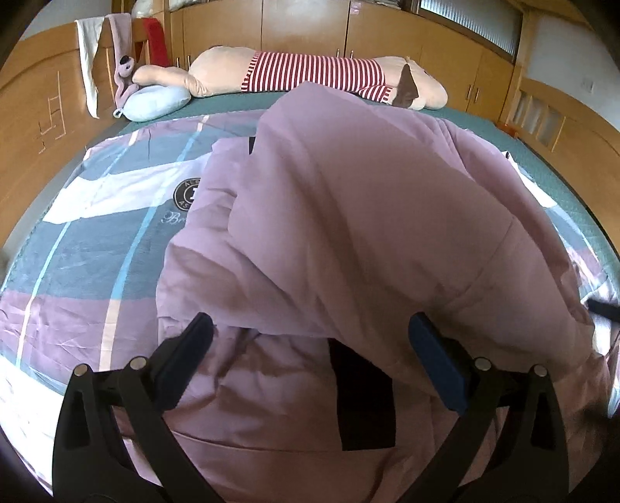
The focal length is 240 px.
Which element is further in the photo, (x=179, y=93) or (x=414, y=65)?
(x=414, y=65)

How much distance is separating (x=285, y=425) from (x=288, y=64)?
3.137 feet

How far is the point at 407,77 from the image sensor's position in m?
0.660

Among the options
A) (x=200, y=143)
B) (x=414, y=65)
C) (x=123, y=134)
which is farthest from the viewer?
(x=414, y=65)

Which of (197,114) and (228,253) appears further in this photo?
(197,114)

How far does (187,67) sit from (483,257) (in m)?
1.277

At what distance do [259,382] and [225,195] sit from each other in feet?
0.486

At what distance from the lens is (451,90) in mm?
899

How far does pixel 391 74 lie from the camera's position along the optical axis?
677 mm

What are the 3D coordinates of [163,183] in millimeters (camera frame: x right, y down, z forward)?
(-234, -102, 319)

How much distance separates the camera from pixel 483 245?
0.253ft

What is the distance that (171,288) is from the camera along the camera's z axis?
154mm

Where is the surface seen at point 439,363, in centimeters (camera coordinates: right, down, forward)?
(4.6, 4.2, 6.8)

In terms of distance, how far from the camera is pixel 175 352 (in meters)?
0.072

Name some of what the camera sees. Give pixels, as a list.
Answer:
- bed (77, 248)
- large garment (349, 217)

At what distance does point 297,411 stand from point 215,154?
25.6 cm

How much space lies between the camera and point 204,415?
0.102m

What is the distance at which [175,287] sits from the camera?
0.153 m
